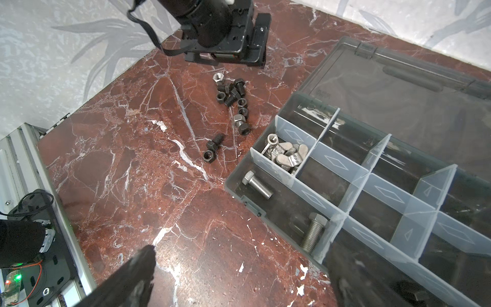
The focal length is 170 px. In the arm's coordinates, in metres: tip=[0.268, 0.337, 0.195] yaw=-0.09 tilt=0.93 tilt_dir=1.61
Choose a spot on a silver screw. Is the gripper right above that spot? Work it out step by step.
Silver screw: at (251, 180)
Spot straight below the gripper: (258, 247)
Gap right in the picture ~ -0.004 m
Gap up in the picture ~ 0.090 m
Picture right, in the arm's axes = (cos(yaw), sin(yaw)) = (cos(-0.09), sin(-0.09)) = (0.996, -0.090)
Picture up, in the arm's axes = (-sin(yaw), cos(yaw)) = (0.090, 0.996)
Move = gap right * picture right + gap up * picture up = -0.004 * (0.996, -0.090) + 0.090 * (0.090, 0.996) = (0.004, 0.090) m
Target = tip + move = (0.268, 0.337) + (0.004, 0.090) = (0.272, 0.427) m
Distance to move = sqrt(0.004**2 + 0.090**2) = 0.090 m
Lined up (within 0.02 m)? 0.090 >= 0.02, so no
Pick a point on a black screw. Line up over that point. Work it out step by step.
Black screw: at (239, 82)
Spot straight below the gripper: (258, 247)
Gap right in the picture ~ -0.021 m
Gap up in the picture ~ 0.290 m
Picture right, in the arm's axes = (cos(yaw), sin(yaw)) = (cos(-0.09), sin(-0.09)) = (0.996, -0.090)
Picture up, in the arm's axes = (-sin(yaw), cos(yaw)) = (0.090, 0.996)
Move = gap right * picture right + gap up * picture up = -0.021 * (0.996, -0.090) + 0.290 * (0.090, 0.996) = (0.005, 0.291) m
Target = tip + move = (0.268, 0.337) + (0.005, 0.291) = (0.273, 0.628) m
Distance to move = sqrt(0.005**2 + 0.291**2) = 0.291 m
Lined up before the move (within 0.02 m)? 0.291 >= 0.02, so no
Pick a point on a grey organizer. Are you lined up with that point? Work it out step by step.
Grey organizer: at (345, 183)
Spot straight below the gripper: (258, 247)
Gap right in the picture ~ 0.142 m
Gap up in the picture ~ 0.083 m
Picture right, in the arm's axes = (cos(yaw), sin(yaw)) = (cos(-0.09), sin(-0.09)) = (0.996, -0.090)
Picture up, in the arm's axes = (-sin(yaw), cos(yaw)) = (0.090, 0.996)
Move = gap right * picture right + gap up * picture up = 0.142 * (0.996, -0.090) + 0.083 * (0.090, 0.996) = (0.149, 0.070) m
Target = tip + move = (0.268, 0.337) + (0.149, 0.070) = (0.417, 0.407) m
Distance to move = sqrt(0.149**2 + 0.070**2) = 0.165 m
Lined up (within 0.02 m)? 0.165 >= 0.02, so no
